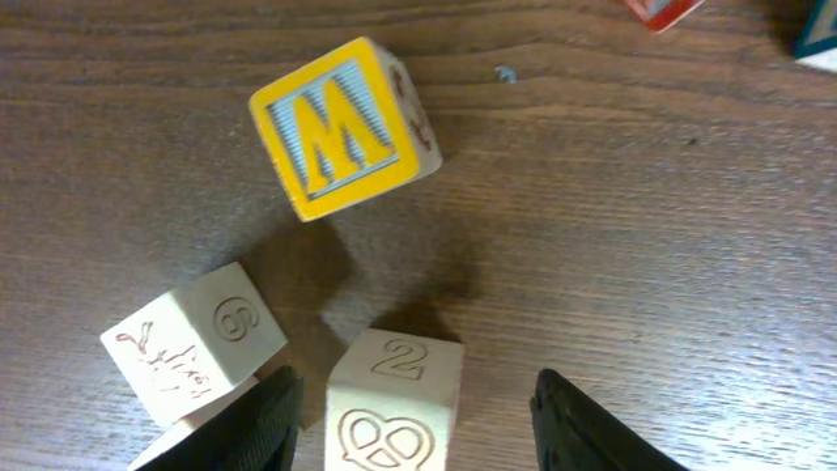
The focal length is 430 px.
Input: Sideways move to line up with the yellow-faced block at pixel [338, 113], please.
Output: Close to 1.6 cm to the left.
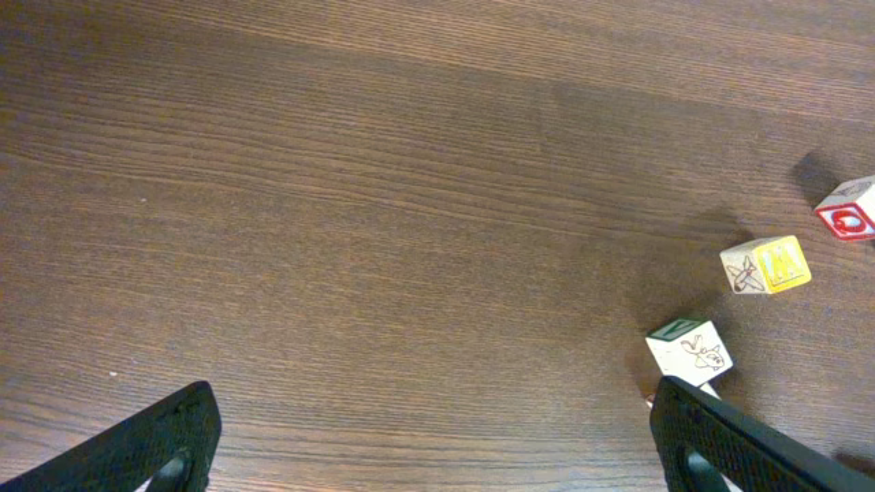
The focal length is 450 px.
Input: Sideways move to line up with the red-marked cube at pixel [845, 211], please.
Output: Close to 26.8 cm to the right.
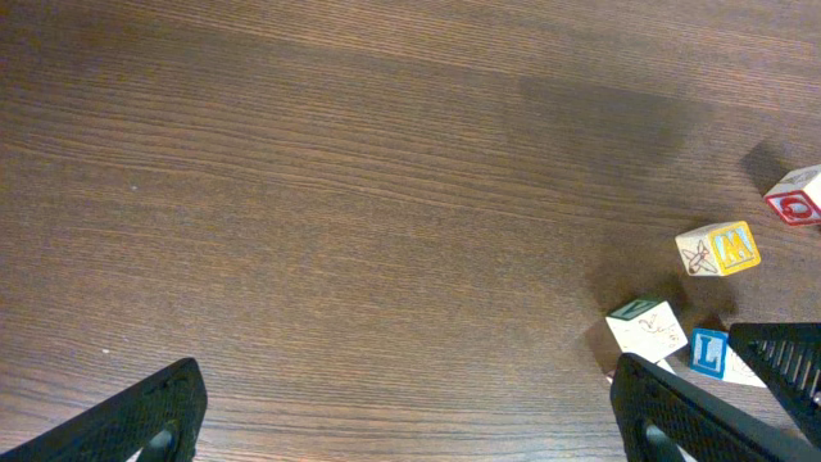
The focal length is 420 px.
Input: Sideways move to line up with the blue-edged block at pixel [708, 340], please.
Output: Close to 19.8 cm to the right.
